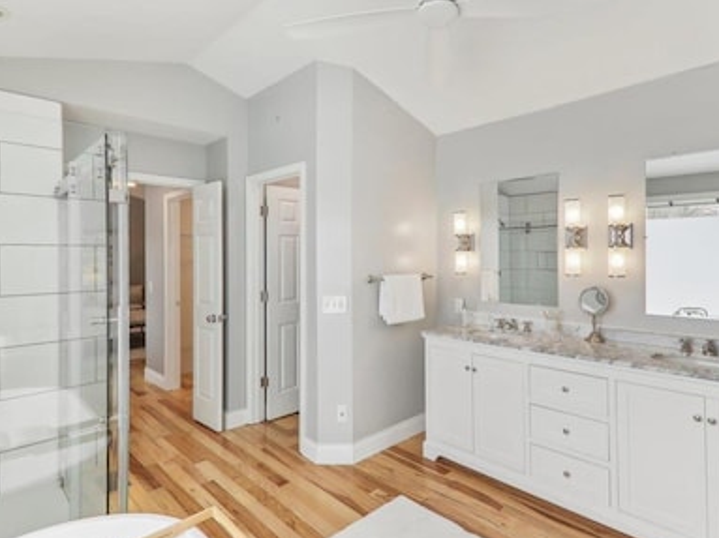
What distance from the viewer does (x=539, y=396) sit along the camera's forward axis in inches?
102

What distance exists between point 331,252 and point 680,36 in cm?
230

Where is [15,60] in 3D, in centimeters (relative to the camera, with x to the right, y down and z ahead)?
(-199, -122, 280)

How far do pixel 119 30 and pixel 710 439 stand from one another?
3.60 m

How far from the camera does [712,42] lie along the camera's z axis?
222 cm

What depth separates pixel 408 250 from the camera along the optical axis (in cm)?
357

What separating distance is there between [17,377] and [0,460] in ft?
1.30

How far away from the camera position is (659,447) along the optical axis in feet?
6.95

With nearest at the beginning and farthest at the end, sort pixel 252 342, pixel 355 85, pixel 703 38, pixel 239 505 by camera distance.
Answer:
1. pixel 703 38
2. pixel 239 505
3. pixel 355 85
4. pixel 252 342

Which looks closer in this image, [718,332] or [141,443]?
[718,332]

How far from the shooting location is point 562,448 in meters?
2.48

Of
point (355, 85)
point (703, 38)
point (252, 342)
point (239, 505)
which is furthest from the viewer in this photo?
point (252, 342)

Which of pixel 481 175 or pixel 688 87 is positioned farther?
pixel 481 175

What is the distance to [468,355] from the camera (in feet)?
9.65

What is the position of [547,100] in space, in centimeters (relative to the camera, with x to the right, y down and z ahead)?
(124, -112, 298)

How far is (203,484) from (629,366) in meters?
2.53

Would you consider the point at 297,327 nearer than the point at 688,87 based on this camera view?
No

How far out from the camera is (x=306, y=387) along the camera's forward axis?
332cm

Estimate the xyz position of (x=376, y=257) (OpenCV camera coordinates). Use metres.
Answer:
(0.13, -0.08, 3.34)

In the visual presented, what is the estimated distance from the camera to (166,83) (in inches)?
133

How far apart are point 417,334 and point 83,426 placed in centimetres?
222

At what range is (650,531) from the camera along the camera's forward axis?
7.07ft

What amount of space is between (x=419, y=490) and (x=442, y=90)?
8.59ft
